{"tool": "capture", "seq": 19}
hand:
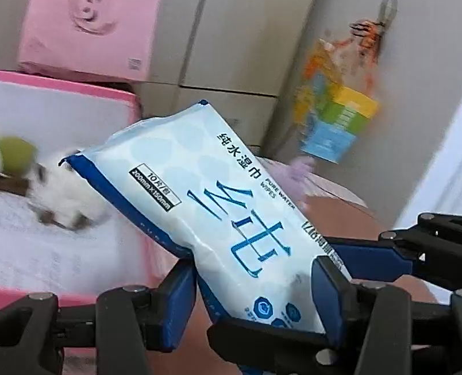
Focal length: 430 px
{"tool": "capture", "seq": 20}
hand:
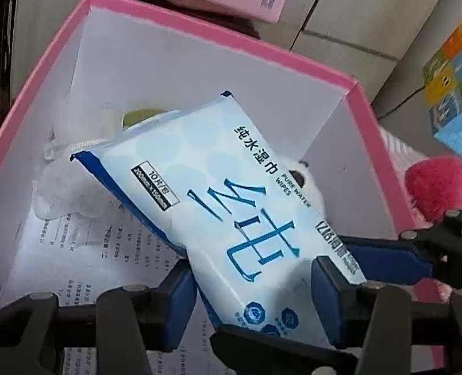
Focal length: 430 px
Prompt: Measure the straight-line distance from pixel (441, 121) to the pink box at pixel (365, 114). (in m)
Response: About 0.660 m.

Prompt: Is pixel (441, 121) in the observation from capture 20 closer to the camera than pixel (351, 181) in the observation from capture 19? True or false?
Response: True.

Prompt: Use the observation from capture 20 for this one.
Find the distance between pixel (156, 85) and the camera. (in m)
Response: About 0.302 m.

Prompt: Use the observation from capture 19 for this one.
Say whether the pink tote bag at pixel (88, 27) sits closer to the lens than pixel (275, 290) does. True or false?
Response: False.

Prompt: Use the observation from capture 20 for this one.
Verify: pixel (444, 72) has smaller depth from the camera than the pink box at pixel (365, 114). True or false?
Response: False.

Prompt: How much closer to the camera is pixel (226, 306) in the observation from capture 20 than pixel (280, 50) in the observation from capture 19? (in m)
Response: 1.146 m.

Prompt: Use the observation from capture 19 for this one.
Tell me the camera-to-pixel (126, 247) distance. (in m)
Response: About 0.369 m.

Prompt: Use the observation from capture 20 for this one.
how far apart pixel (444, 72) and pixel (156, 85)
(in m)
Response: About 0.814 m.

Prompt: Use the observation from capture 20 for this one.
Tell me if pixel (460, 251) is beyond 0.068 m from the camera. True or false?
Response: True.

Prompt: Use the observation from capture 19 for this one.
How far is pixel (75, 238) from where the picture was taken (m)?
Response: About 0.395 m.

